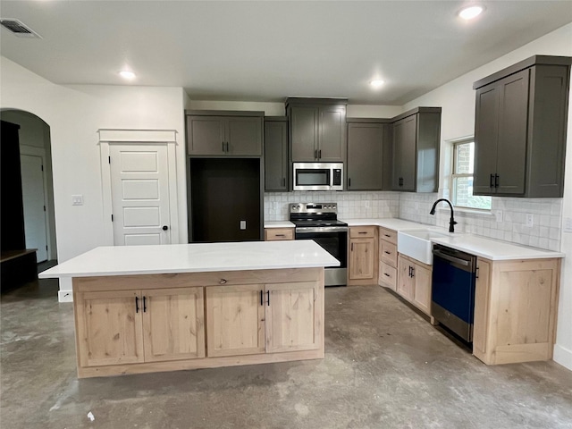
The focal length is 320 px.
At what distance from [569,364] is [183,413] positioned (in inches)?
113

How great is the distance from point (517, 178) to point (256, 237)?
11.0ft

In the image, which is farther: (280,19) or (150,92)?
(150,92)

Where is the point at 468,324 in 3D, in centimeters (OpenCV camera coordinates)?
(155, 93, 272)

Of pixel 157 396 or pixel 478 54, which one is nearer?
pixel 157 396

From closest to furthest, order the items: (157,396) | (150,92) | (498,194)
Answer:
(157,396) → (498,194) → (150,92)

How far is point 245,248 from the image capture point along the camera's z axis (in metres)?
2.83

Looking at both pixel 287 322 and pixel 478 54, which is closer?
pixel 287 322

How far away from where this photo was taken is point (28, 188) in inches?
222

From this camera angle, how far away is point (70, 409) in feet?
6.78

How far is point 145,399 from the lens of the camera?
2.17 metres

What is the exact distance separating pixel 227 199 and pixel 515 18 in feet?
12.3

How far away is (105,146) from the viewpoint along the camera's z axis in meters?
3.97

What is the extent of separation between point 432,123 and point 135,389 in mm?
4158

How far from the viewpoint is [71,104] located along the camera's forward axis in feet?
12.8

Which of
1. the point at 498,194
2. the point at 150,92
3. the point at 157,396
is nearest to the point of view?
the point at 157,396

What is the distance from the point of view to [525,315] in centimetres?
256

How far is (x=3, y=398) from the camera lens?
7.18ft

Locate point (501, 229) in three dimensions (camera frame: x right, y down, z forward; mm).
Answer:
(2071, 142, 3092)

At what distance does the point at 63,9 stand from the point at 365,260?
408 cm

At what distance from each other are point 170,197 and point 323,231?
2.06m

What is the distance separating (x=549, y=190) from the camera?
8.20 feet

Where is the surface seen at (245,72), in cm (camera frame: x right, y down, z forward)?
(-45, -155, 353)
